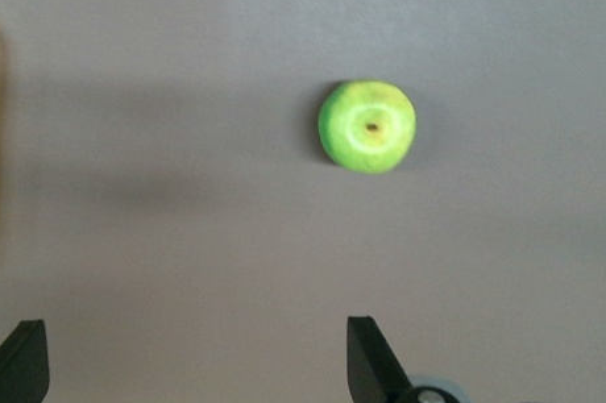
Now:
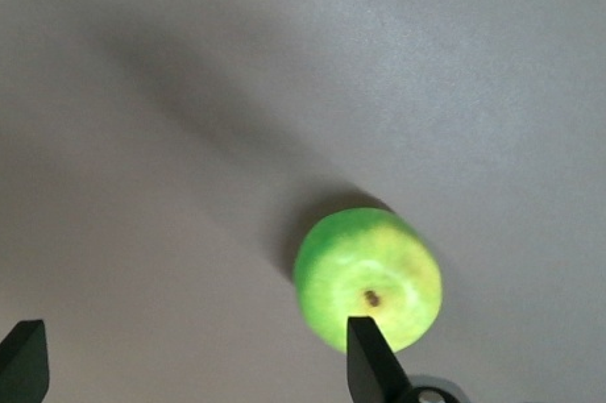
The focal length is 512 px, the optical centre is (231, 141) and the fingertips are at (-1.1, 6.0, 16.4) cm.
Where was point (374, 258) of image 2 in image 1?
[356, 103]
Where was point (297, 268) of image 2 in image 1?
[322, 142]
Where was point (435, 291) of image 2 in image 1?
[406, 102]
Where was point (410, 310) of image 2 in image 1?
[396, 119]
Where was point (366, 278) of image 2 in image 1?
[359, 117]
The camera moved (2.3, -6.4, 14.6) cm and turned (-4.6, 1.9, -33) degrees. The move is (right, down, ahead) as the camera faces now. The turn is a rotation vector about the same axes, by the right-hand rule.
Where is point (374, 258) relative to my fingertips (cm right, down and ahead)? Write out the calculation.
In image 1: (356, 103)
Lens distortion: small
With the camera's turn undone = (356, 103) rotated by (4.6, -1.9, 33) degrees = (351, 134)
Shift in y = 134 − 258 = -124 px
Pixels from centre = 134 − 141 = -7 px
Depth = (focal length × move down − pixels from centre × move ahead) ÷ shift = (512 × (-6.4) − (-7) × 14.6) ÷ (-124) = (-3276.8 − (-102.2)) ÷ (-124) = -3174.6 ÷ (-124) = 25.6 cm
Right of the camera = (x − centre x) × depth ÷ focal length = (374 − 231) × 25.6 ÷ 512 = 7.2 cm
Down from the camera = (y − centre y) × depth ÷ focal length = (258 − 141) × 25.6 ÷ 512 = 5.9 cm
From the fingertips = (right, down, depth) − fingertips = (7.2, 5.9, 25.6) − (-1.1, 6.0, 16.4) = (8.3, -0.1, 9.2) cm
If I closed now, would that point be between the fingertips? no
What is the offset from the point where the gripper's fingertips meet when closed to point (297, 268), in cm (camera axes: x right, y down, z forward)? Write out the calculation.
In image 1: (322, 142)
Lens distortion: small
With the camera's turn undone = (322, 142) rotated by (4.6, -1.9, 33) degrees = (302, 148)
Shift in y = 148 − 268 = -120 px
Pixels from centre = 148 − 141 = 7 px
Depth = (focal length × move down − pixels from centre × move ahead) ÷ shift = (512 × (-6.4) − 7 × 14.6) ÷ (-120) = (-3276.8 − 102.2) ÷ (-120) = -3379 ÷ (-120) = 28.2 cm
Right of the camera = (x − centre x) × depth ÷ focal length = (297 − 231) × 28.2 ÷ 512 = 3.6 cm
Down from the camera = (y − centre y) × depth ÷ focal length = (268 − 141) × 28.2 ÷ 512 = 7.0 cm
From the fingertips = (right, down, depth) − fingertips = (3.6, 7.0, 28.2) − (-1.1, 6.0, 16.4) = (4.7, 1.0, 11.8) cm
If I closed now, would that point be between the fingertips? no
